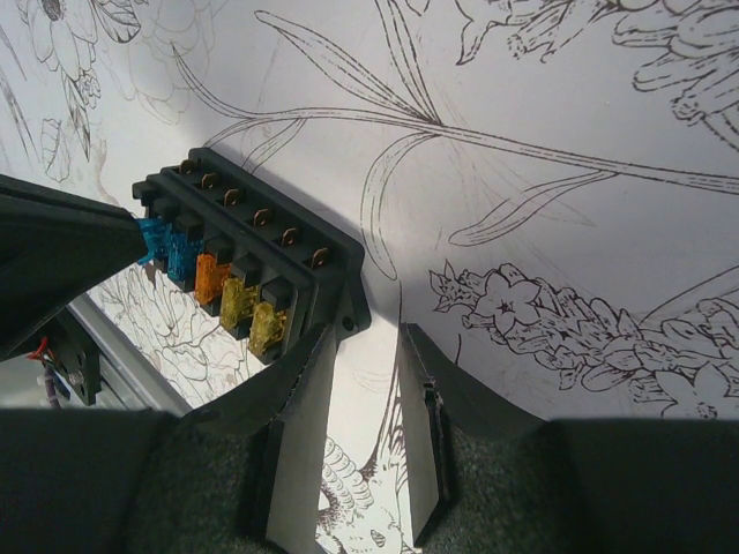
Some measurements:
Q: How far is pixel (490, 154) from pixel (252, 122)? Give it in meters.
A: 0.098 meters.
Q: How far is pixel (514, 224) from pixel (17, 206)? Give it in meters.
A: 0.136 meters.
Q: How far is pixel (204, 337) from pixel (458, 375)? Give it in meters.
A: 0.182 meters.
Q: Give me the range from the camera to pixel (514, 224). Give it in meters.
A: 0.121 meters.
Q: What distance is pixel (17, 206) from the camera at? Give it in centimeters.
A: 12.4 centimeters.
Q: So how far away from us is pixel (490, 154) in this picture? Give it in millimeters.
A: 120 millimeters.
